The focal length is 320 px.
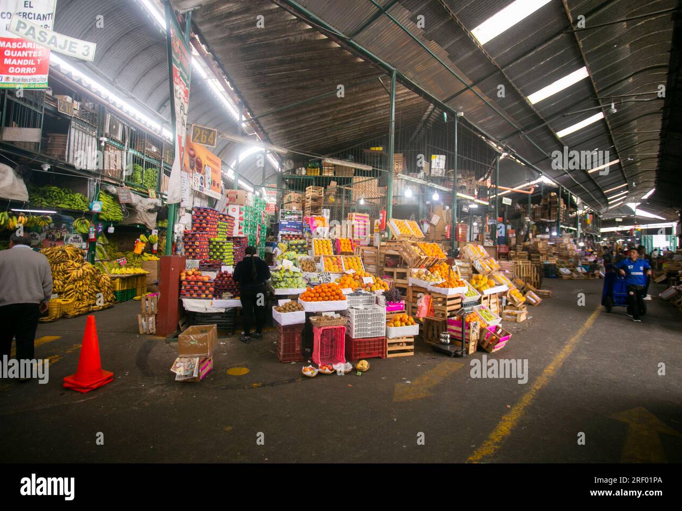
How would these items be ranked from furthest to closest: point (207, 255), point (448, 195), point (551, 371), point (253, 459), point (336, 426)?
point (448, 195) → point (207, 255) → point (551, 371) → point (336, 426) → point (253, 459)

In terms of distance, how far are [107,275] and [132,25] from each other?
23.6 ft

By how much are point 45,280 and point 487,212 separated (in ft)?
77.0

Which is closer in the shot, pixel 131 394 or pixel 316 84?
pixel 131 394

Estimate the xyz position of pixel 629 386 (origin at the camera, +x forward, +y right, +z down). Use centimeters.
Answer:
(455, 414, 188)

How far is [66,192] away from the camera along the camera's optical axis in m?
9.05

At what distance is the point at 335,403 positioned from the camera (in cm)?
381

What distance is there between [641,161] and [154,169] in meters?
28.4

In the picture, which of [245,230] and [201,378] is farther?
[245,230]

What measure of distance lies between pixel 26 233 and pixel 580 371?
28.3 ft

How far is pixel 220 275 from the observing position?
22.8ft

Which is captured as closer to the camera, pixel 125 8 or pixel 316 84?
pixel 125 8

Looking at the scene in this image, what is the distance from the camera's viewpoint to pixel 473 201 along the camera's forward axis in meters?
19.5

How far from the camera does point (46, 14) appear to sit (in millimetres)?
4884

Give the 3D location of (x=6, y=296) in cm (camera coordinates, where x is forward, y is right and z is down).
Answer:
(413, -437, 54)

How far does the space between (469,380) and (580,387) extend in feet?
4.88

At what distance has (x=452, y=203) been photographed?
1431cm

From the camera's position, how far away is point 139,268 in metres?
11.2

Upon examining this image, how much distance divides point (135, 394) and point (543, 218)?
1100 inches

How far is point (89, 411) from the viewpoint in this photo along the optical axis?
350 centimetres

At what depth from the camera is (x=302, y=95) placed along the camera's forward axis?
12172 millimetres

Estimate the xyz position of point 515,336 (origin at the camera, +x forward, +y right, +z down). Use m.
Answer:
(7.24, 3.98, 1.85)

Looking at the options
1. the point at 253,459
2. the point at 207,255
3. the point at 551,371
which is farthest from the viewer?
the point at 207,255
